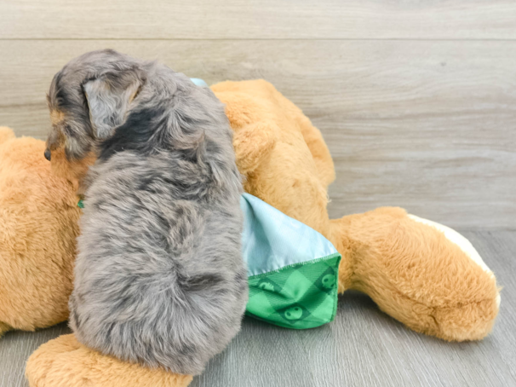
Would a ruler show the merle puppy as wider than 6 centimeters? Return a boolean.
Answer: true
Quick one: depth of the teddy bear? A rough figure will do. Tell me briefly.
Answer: Looks like 58 centimeters.
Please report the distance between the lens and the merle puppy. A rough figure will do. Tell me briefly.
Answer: Around 50 centimeters.
